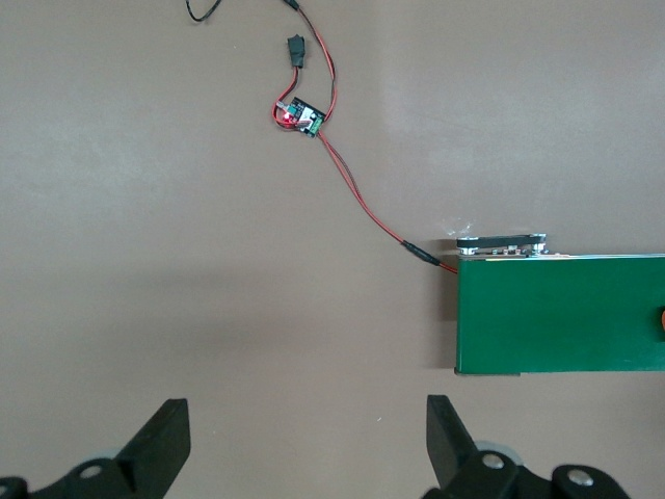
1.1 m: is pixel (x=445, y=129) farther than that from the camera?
no

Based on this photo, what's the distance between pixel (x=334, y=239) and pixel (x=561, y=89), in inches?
14.3 in

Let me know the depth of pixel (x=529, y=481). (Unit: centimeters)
10.2 cm

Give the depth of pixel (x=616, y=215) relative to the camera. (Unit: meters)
0.551 m

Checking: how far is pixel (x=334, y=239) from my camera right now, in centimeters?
56.8 cm

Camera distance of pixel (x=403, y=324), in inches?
22.9 in

